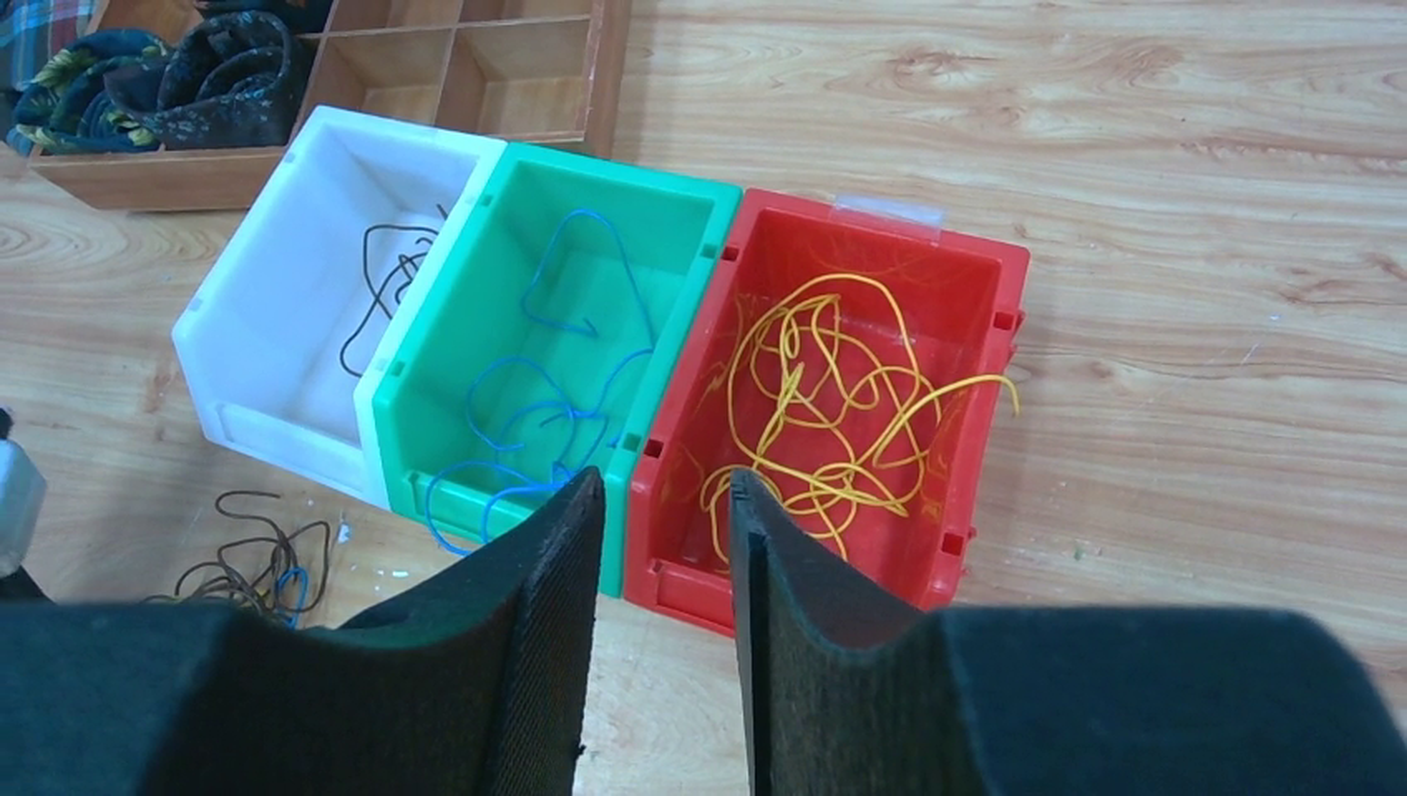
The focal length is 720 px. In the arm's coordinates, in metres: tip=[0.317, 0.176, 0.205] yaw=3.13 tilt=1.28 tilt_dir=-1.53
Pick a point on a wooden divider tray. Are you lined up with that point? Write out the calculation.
Wooden divider tray: pixel (490, 67)
Going straight down, the gripper lands at: (754, 605)
Gap right in the picture ≈ -0.154 m
Gap up in the picture ≈ 0.325 m
Picture right, in the arm's axes = (cos(yaw), sin(yaw)) = (cos(3.13), sin(3.13)) = (-1.000, 0.012)
Picture up, in the arm's axes = (-sin(yaw), cos(yaw)) = (-0.012, -1.000)
Move = gap right × picture right + gap up × picture up = -0.154 × (-1.000, 0.012) + 0.325 × (-0.012, -1.000) = (0.150, -0.327) m
New position = tip + move = (0.317, 0.176) + (0.150, -0.327) = (0.467, -0.151) m
Length of the move = √(0.150² + (-0.327)²) = 0.360 m
Lined up (within 0.02 m)? 0.360 ≥ 0.02, so no
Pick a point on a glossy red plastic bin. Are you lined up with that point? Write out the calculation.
Glossy red plastic bin: pixel (954, 274)
Going straight down, the gripper lands at: (754, 605)
Gap right in the picture ≈ 0.094 m
Gap up in the picture ≈ 0.123 m
Picture right, in the arm's axes = (cos(yaw), sin(yaw)) = (cos(3.13), sin(3.13)) = (-1.000, 0.012)
Picture up, in the arm's axes = (-sin(yaw), cos(yaw)) = (-0.012, -1.000)
Move = gap right × picture right + gap up × picture up = 0.094 × (-1.000, 0.012) + 0.123 × (-0.012, -1.000) = (-0.095, -0.122) m
New position = tip + move = (0.317, 0.176) + (-0.095, -0.122) = (0.222, 0.054) m
Length of the move = √((-0.095)² + (-0.122)²) = 0.155 m
Lined up (within 0.02 m)? 0.155 ≥ 0.02, so no
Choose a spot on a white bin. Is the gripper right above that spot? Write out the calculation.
White bin: pixel (369, 169)
Going straight down, the gripper lands at: (754, 605)
Gap right in the picture ≈ -0.205 m
Gap up in the picture ≈ 0.232 m
Picture right, in the arm's axes = (cos(yaw), sin(yaw)) = (cos(3.13), sin(3.13)) = (-1.000, 0.012)
Picture up, in the arm's axes = (-sin(yaw), cos(yaw)) = (-0.012, -1.000)
Move = gap right × picture right + gap up × picture up = -0.205 × (-1.000, 0.012) + 0.232 × (-0.012, -1.000) = (0.202, -0.234) m
New position = tip + move = (0.317, 0.176) + (0.202, -0.234) = (0.519, -0.058) m
Length of the move = √(0.202² + (-0.234)²) = 0.309 m
Lined up (within 0.02 m)? 0.309 ≥ 0.02, so no
